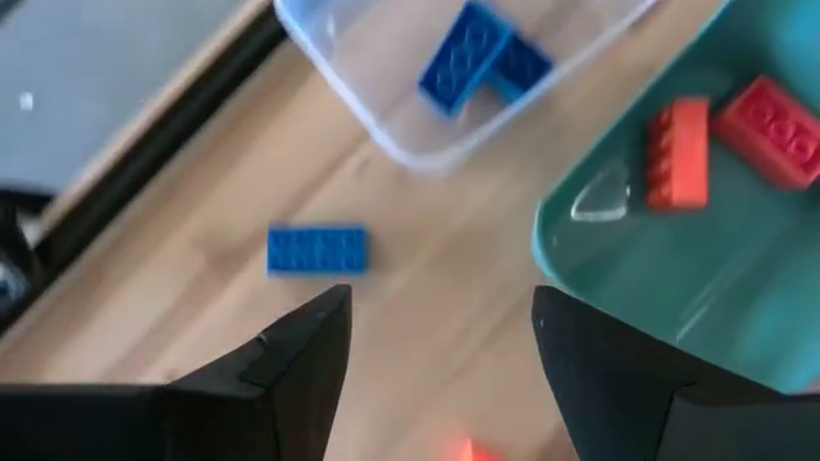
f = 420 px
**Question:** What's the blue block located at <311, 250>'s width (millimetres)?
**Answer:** 32 mm

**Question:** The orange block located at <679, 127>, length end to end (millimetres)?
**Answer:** 66 mm

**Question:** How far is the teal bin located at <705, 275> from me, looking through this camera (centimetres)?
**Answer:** 26.6 cm

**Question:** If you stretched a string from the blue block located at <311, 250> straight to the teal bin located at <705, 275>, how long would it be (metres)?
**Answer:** 0.256 m

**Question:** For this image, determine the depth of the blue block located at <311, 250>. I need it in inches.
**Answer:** 10.7 in

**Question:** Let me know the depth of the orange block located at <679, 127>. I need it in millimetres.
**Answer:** 246 mm

